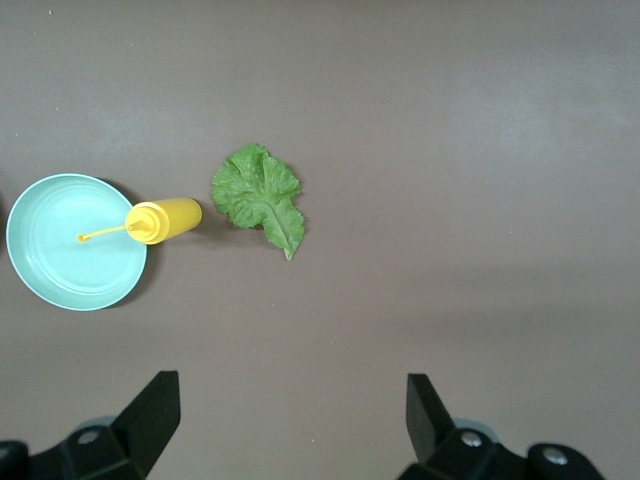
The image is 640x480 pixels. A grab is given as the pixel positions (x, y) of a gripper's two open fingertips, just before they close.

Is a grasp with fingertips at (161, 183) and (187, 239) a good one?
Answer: No

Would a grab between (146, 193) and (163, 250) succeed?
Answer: Yes

